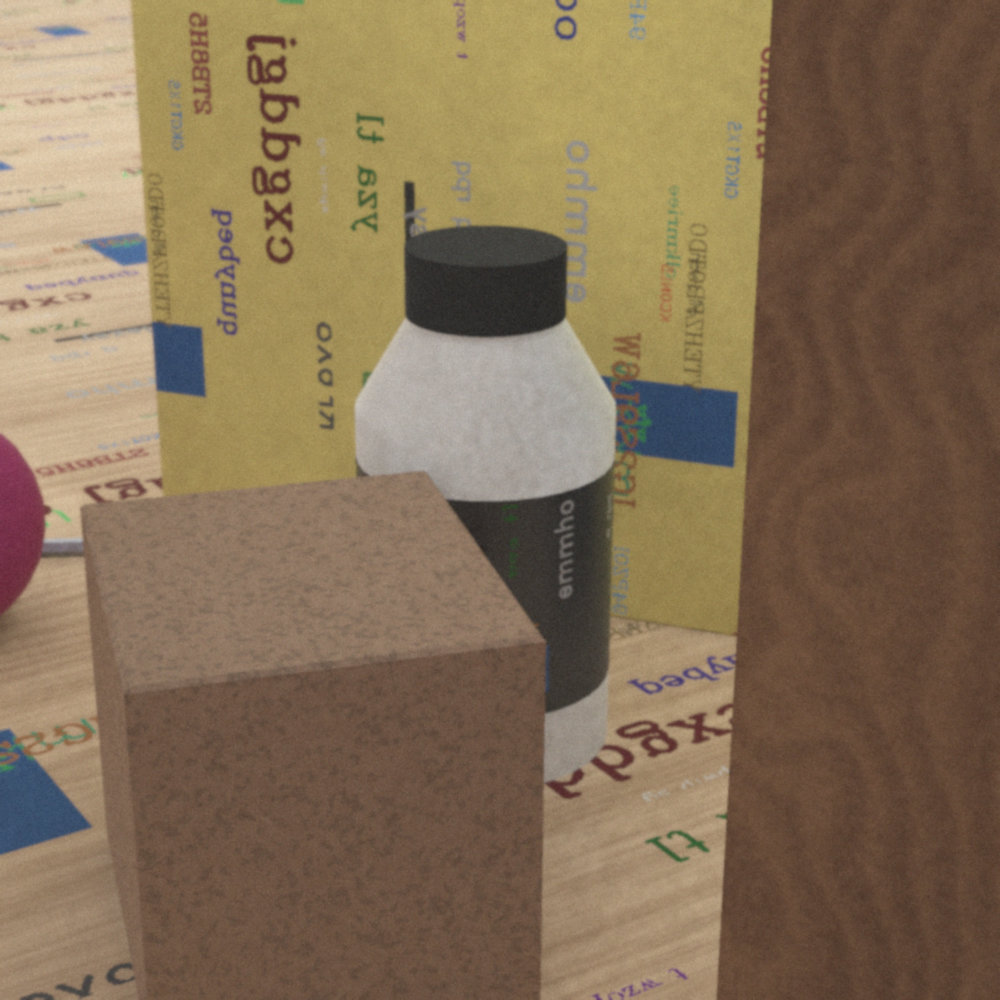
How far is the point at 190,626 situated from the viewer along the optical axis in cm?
28.4

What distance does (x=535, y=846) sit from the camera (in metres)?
0.294

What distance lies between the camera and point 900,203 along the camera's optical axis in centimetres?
18.5

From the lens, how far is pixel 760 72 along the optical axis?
38.4cm

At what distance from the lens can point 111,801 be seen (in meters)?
0.326

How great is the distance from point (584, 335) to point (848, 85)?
0.770ft

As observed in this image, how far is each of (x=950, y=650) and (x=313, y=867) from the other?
0.394 ft

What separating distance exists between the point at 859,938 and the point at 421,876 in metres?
0.092

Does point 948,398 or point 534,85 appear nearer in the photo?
point 948,398

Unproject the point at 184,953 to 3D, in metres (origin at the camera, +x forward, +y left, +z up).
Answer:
(0.283, 0.046, -0.067)

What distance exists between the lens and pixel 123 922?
1.075ft

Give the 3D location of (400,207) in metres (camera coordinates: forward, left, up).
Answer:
(0.422, 0.022, 0.064)

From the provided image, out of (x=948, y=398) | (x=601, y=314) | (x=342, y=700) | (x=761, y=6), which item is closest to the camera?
(x=948, y=398)

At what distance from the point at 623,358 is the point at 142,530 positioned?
13.5 cm

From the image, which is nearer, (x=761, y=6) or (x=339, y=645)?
(x=339, y=645)

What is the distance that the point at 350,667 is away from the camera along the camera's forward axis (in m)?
0.274

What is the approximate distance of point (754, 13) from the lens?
0.380 meters

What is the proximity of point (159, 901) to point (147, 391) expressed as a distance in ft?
1.068

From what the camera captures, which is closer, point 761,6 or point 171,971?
point 171,971

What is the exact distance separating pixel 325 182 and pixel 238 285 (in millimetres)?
34

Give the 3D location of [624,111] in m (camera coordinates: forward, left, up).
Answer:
(0.397, -0.026, 0.080)

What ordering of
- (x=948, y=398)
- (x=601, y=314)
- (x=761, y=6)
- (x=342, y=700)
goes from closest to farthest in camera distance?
(x=948, y=398) < (x=342, y=700) < (x=761, y=6) < (x=601, y=314)

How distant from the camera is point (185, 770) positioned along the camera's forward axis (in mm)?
273
